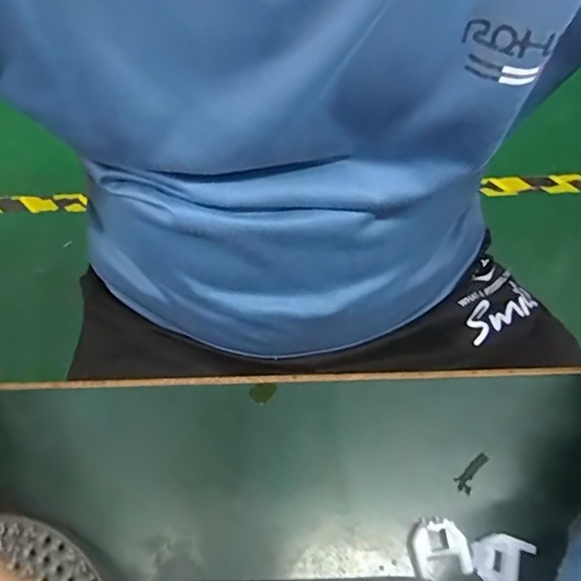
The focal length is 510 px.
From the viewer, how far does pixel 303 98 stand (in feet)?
0.825

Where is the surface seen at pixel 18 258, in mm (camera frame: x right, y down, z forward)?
(-639, -75, 1138)

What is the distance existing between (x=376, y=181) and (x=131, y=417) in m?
0.256

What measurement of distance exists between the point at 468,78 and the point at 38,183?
4.145ft

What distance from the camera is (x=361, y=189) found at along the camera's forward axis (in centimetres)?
31.2

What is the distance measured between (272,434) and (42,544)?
7.76 inches

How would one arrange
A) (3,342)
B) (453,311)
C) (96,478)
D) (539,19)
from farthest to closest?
(3,342)
(453,311)
(96,478)
(539,19)

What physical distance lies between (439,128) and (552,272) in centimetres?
120.4

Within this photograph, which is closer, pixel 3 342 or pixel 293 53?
pixel 293 53

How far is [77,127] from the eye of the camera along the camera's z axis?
262 millimetres

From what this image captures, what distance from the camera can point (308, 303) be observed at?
14.23 inches

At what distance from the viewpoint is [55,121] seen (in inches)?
10.21

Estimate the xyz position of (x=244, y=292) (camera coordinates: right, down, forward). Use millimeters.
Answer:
(-33, 1, 353)

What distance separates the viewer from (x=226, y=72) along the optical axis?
9.29 inches

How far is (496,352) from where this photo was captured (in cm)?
44.8

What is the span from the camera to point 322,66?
235 mm

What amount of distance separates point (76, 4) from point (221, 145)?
0.323 feet

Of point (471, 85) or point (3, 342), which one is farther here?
point (3, 342)

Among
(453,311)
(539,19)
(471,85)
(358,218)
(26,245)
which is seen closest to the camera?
(539,19)

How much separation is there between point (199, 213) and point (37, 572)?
0.204 metres

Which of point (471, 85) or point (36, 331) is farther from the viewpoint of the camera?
point (36, 331)

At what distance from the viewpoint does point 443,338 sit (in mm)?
456

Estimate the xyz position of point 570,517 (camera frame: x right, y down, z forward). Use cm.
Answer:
(11.8, 9.7, 23.2)
